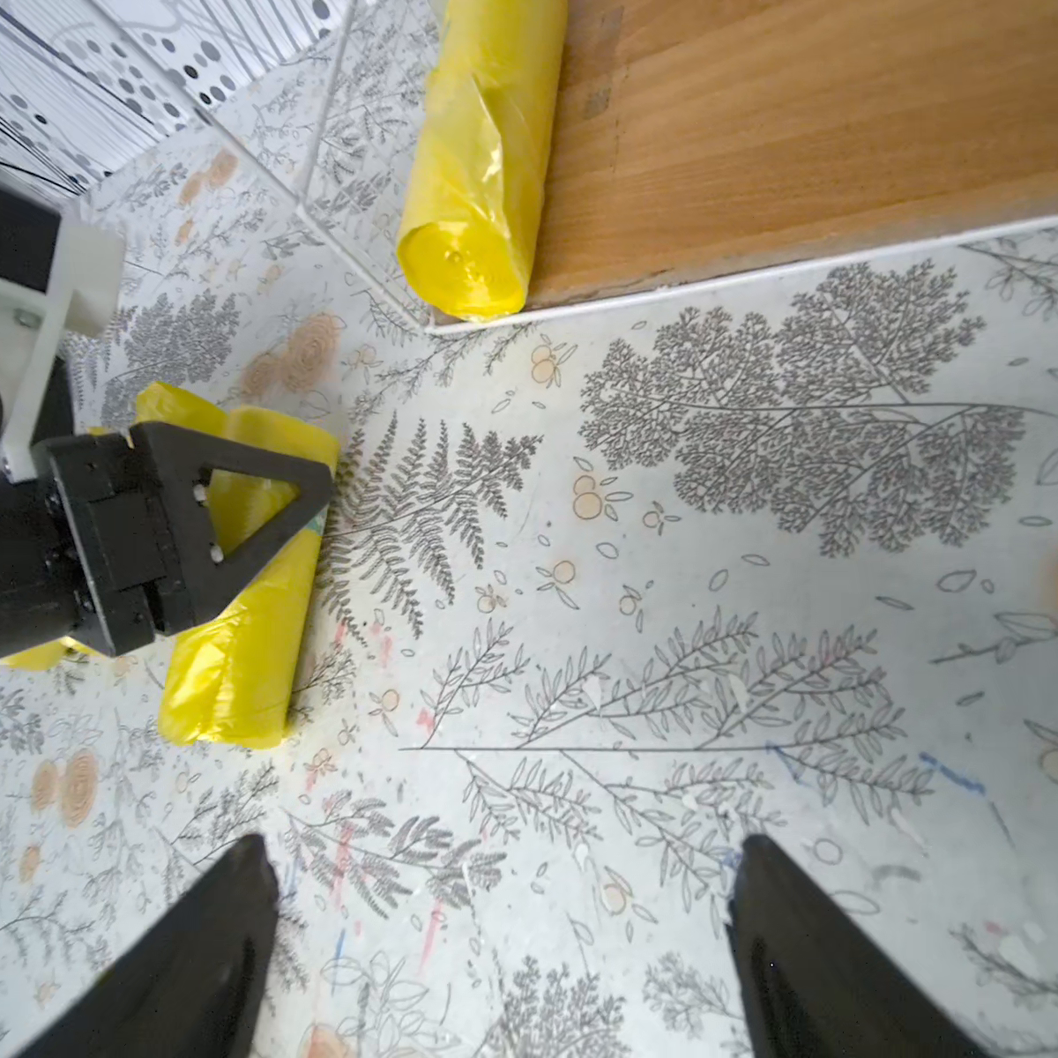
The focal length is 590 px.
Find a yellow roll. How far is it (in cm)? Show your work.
Pixel: (484, 148)
Edge pixels: (418, 143), (546, 164)
Apparent size = √((546 − 418)² + (164 − 143)²) = 130 px
Physical size ≈ 4.9 cm
Depth = focal length × physical size ÷ apparent size = 590 × 4.9 ÷ 130 = 22.2 cm
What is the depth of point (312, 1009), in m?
0.223
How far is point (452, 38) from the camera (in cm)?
22.8
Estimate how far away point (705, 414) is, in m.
0.201
